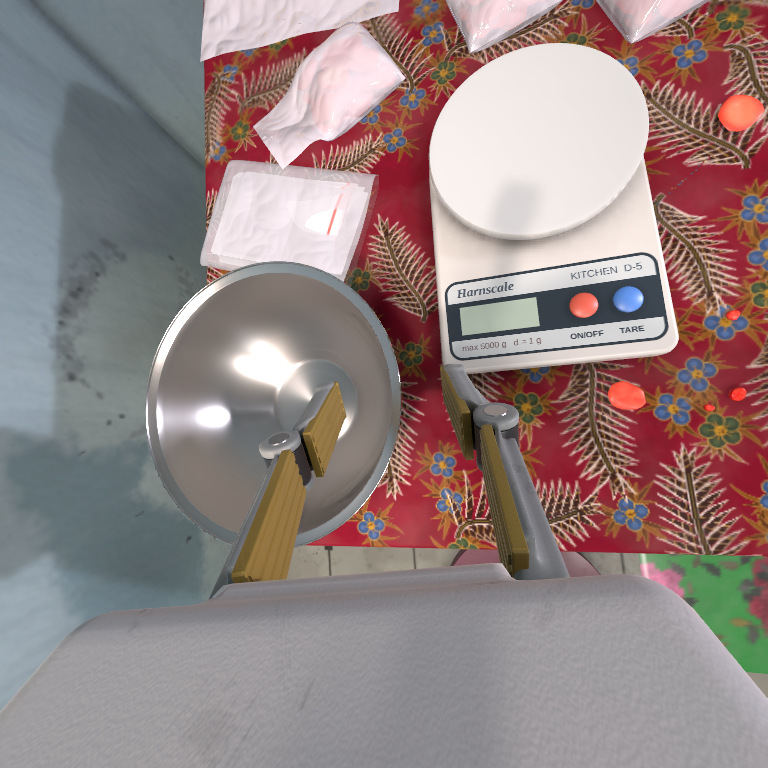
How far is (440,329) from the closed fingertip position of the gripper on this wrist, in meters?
0.115

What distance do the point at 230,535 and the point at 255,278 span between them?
0.185 m

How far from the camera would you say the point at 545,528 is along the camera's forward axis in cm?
8.0

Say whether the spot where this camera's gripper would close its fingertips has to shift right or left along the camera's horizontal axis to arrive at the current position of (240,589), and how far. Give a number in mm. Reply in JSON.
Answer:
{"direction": "left", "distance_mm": 30}

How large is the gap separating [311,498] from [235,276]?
18.2 centimetres

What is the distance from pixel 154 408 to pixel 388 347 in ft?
0.622

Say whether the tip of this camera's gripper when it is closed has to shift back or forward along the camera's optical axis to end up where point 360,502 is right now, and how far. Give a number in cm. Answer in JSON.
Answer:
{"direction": "forward", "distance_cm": 2.5}

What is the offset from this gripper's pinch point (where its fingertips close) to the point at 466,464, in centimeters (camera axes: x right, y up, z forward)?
(6.7, -5.7, 9.6)

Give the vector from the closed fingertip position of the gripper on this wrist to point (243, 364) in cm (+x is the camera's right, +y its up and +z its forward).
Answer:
(-13.6, 3.0, 12.3)

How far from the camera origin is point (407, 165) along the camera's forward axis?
0.999 ft

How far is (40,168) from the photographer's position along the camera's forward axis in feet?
2.105

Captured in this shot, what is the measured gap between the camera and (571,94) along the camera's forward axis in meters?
0.238

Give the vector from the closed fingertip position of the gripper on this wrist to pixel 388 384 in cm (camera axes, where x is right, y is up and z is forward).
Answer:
(0.0, 1.1, 7.1)

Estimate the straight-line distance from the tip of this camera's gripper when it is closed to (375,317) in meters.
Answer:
0.065

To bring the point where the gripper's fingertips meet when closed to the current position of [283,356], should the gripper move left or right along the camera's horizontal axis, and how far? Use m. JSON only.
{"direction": "left", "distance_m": 0.101}

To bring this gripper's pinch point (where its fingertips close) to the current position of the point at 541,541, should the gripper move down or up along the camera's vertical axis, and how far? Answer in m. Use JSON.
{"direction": "down", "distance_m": 0.026}

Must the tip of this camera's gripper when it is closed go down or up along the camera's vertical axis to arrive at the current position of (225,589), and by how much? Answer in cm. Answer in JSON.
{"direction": "down", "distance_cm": 2.7}

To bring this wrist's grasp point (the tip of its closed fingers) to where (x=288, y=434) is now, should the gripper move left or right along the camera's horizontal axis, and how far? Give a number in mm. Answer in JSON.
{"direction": "left", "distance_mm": 45}

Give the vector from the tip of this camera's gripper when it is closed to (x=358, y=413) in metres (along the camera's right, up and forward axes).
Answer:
(-0.027, -0.016, 0.118)

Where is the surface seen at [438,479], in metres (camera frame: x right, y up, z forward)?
(0.047, -0.083, 0.273)
